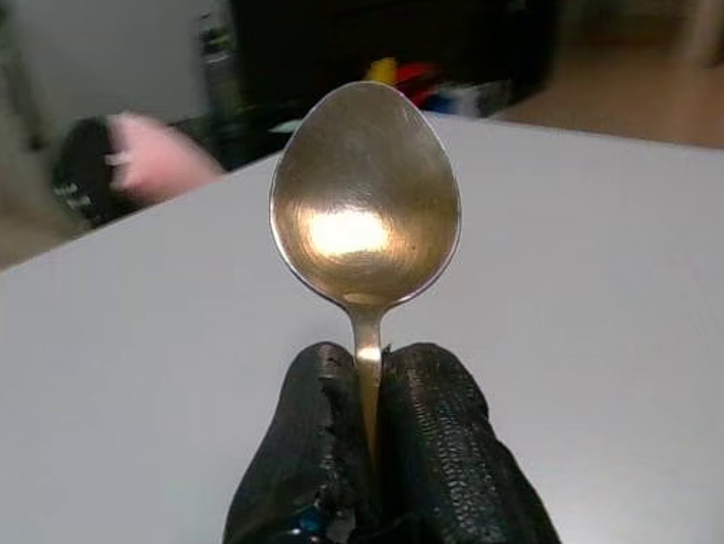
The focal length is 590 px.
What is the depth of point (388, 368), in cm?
9.6
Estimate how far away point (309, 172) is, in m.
0.125
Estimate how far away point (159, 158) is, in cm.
90.7
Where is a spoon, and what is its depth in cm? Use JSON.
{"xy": [365, 198], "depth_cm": 12.3}
